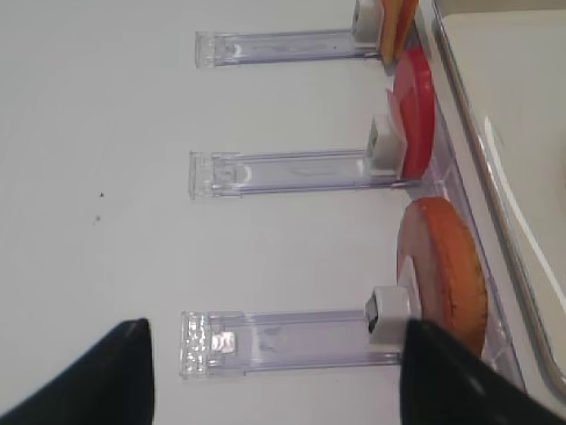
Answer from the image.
[request] Is a tomato slice visible?
[reply] Yes.
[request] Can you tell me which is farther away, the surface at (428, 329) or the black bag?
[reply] There isn't a black bag in this view.
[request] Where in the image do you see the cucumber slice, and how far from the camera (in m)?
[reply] This photo doesn't show any cucumber slice.
